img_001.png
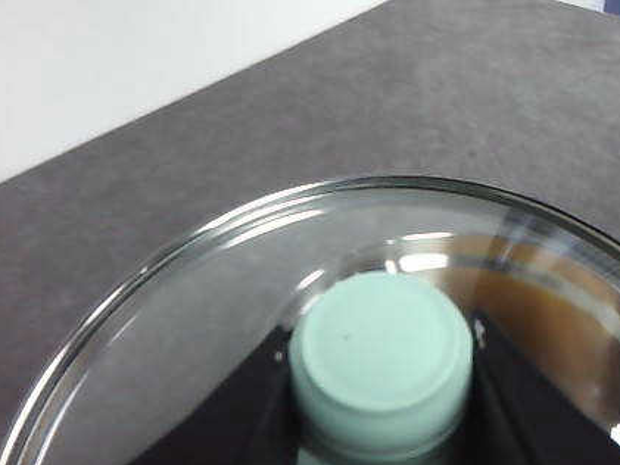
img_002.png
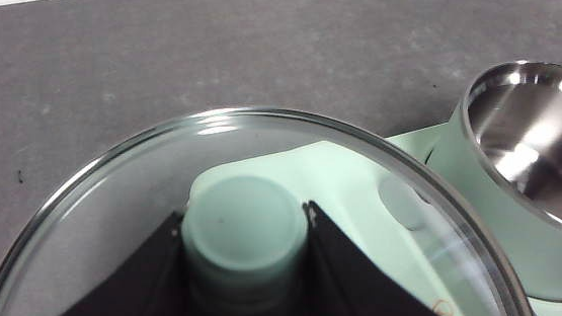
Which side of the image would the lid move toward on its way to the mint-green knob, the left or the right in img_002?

Left.

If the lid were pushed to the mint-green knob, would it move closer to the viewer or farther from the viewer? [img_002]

Closer.

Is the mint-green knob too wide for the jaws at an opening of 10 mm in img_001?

Yes.

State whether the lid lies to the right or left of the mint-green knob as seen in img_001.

Right.

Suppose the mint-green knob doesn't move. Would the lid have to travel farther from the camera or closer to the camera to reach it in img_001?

Closer.

